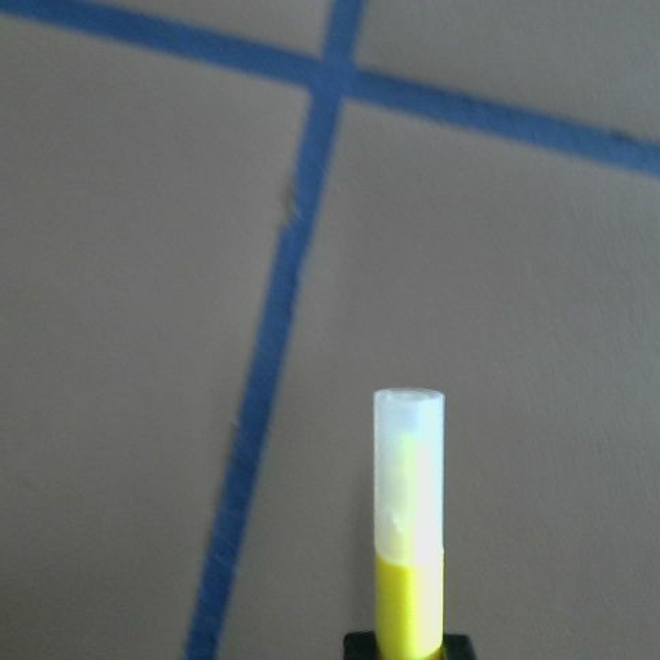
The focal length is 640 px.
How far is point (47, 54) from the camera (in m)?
0.192
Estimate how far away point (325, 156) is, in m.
0.193
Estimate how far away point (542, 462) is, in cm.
19.3
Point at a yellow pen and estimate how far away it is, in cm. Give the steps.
Location: (409, 415)
Edge pixels: (374, 524), (442, 524)
Apparent span = 442 - 374 = 68 px
Physical span ≈ 1.5 cm
Depth = focal length * physical span / apparent span = 640 * 1.5 / 68 = 14.1 cm
